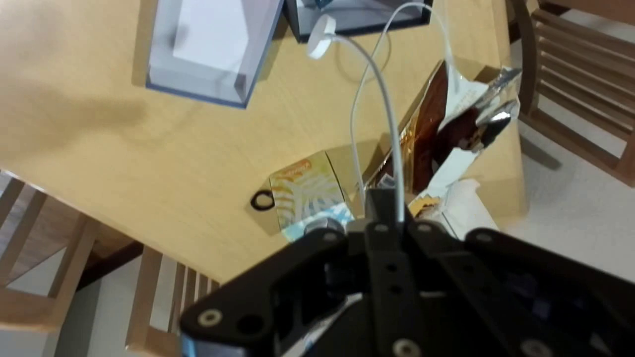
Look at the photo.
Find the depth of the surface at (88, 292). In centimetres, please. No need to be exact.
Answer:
179 centimetres or so.
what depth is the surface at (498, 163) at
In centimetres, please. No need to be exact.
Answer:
82 centimetres, roughly.
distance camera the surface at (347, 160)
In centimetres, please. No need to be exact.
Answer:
Its depth is about 68 centimetres.
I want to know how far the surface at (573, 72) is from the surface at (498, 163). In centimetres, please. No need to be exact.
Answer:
approx 31 centimetres
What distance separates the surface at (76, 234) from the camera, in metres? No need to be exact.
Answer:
0.78 metres, roughly.
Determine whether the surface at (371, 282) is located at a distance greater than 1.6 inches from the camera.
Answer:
yes
